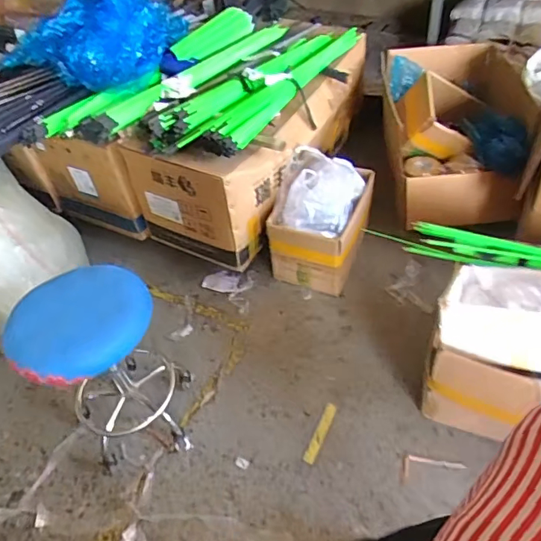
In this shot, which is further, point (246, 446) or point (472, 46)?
point (472, 46)

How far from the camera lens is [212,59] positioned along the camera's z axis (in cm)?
190.2

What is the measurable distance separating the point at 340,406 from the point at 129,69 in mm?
1360

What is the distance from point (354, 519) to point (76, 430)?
2.727 feet

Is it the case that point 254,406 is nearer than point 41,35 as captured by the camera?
Yes

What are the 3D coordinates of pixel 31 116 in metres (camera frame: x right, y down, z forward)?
(-0.808, -0.521, 1.638)

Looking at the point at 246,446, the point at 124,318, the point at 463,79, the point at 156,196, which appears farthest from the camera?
the point at 463,79

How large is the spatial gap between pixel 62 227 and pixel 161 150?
537mm

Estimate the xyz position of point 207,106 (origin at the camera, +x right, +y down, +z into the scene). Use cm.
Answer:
(-20.6, -53.9, 156.1)

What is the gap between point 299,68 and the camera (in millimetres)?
1779

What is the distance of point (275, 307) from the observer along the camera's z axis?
169.3 cm

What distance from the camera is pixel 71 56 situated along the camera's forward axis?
172.4 cm

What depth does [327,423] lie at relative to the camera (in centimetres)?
140.0

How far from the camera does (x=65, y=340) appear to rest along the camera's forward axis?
3.606 feet

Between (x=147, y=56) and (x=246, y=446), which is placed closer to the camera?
(x=246, y=446)

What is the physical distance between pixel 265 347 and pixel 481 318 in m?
0.736

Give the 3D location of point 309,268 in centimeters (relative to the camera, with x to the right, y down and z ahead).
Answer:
(14.1, -0.5, 166.7)

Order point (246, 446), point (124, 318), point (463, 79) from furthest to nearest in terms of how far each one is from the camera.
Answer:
point (463, 79), point (246, 446), point (124, 318)

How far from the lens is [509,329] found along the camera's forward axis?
1.067 meters

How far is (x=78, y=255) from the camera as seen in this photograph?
1.688m

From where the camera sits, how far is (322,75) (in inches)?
73.69

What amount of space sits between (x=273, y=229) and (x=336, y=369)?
1.657 feet

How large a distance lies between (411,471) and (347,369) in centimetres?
35.9
